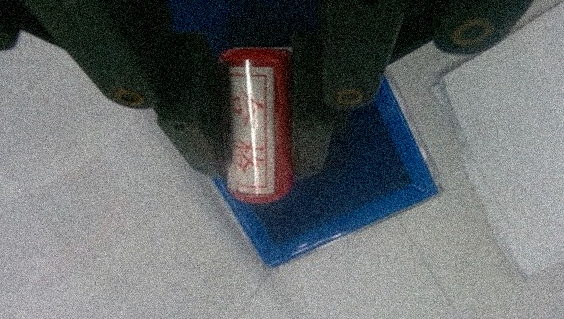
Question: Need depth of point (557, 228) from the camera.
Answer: Estimated at 149 mm.

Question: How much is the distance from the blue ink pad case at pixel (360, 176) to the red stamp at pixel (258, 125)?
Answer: Best guess: 65 mm.

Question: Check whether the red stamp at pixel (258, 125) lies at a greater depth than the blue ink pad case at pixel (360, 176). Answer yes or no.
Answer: no

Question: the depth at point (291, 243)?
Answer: Roughly 149 mm from the viewpoint.

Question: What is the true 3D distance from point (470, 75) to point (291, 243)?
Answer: Approximately 105 mm.

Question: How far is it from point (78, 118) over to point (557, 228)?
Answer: It comes to 232 mm.

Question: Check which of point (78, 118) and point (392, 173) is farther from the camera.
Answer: The more distant is point (78, 118).

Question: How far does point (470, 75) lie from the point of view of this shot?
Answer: Point (470, 75) sits about 137 mm away.

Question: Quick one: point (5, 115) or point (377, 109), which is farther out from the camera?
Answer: Point (5, 115) is farther.

